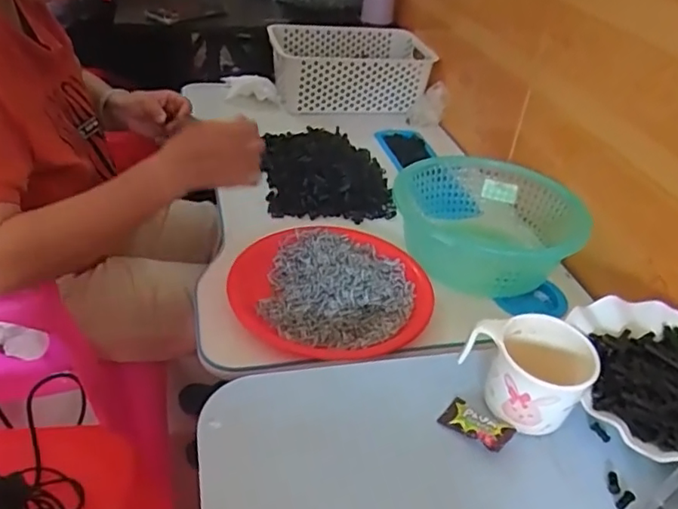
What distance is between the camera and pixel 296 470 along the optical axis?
1.414 ft

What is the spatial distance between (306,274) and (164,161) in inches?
8.21

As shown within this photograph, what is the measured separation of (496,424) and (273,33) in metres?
0.951

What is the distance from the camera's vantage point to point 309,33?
118.7 cm

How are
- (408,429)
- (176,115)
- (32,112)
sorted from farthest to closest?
(176,115)
(32,112)
(408,429)

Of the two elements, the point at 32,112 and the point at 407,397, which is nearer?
the point at 407,397

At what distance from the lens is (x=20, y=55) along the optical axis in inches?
33.34

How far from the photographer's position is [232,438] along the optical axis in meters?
0.443

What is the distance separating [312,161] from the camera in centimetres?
89.1

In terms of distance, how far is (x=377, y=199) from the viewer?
853 millimetres

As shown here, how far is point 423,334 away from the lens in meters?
0.620

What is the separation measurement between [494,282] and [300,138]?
42.6cm

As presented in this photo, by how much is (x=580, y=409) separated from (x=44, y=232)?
1.910 feet

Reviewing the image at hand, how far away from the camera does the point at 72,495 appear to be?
66.8 cm

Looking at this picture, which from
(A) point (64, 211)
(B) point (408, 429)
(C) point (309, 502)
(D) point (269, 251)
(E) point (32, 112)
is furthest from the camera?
(E) point (32, 112)

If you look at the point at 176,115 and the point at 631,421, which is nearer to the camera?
the point at 631,421

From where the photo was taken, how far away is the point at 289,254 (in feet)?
2.390

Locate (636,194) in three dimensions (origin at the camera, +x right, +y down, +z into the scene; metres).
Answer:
(0.347, -0.070, 0.680)

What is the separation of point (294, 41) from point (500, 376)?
937mm

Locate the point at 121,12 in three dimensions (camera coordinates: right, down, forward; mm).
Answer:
(-461, -512, 1232)

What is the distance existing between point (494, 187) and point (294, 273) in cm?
31.8

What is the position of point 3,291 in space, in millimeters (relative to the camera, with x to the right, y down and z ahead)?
(-396, 43, 686)

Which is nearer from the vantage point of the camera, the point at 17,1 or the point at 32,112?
the point at 32,112
